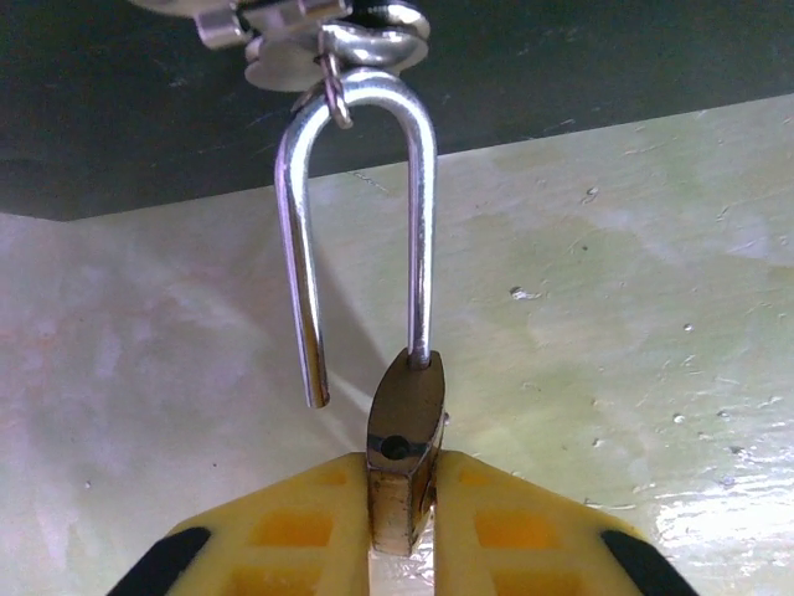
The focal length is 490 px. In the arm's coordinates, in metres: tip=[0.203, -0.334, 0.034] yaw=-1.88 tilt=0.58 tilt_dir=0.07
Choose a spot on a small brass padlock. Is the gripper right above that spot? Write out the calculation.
Small brass padlock: at (406, 397)
Where the gripper would land: (402, 450)
Offset right in the picture ≈ 0.003 m
Offset up in the picture ≈ 0.011 m
Picture right, in the arm's axes = (cos(yaw), sin(yaw)) = (cos(-1.88), sin(-1.88)) = (-0.304, -0.953)
Picture up, in the arm's axes = (-sin(yaw), cos(yaw)) = (0.953, -0.304)
Move = offset right · picture right + offset up · picture up = 0.003 · (-0.304, -0.953) + 0.011 · (0.953, -0.304) = (0.010, -0.006) m
Goal = tip + move = (0.203, -0.334) + (0.010, -0.006) = (0.213, -0.340) m
Length of the move = √(0.010² + (-0.006)²) = 0.012 m
Lined up (within 0.02 m)? 0.012 < 0.02, so yes
